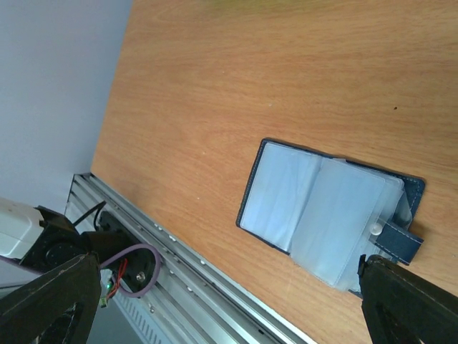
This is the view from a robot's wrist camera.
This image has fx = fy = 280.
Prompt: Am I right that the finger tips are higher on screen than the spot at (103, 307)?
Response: Yes.

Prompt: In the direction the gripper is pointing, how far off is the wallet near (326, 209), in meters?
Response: 0.130 m more.

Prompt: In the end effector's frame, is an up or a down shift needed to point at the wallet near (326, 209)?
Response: You'd move down.

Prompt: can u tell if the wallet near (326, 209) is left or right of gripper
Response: That's right.

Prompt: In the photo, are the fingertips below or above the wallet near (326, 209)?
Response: The fingertips appear below the wallet near (326, 209) in the photo.

